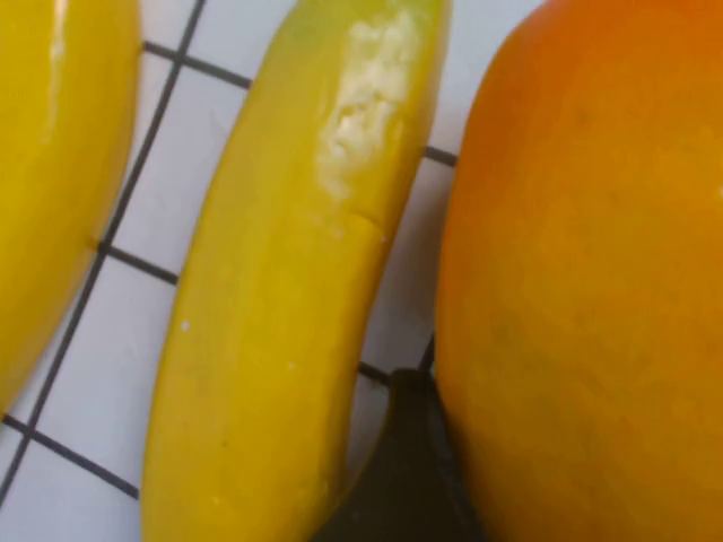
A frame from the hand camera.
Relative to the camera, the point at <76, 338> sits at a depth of 16.7 cm.
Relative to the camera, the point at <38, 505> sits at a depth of 16.9 cm.
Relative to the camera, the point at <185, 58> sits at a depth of 16.3 cm.
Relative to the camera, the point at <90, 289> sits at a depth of 16.7 cm.
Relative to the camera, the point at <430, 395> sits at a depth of 9.9 cm.
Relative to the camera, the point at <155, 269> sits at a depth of 16.3 cm.
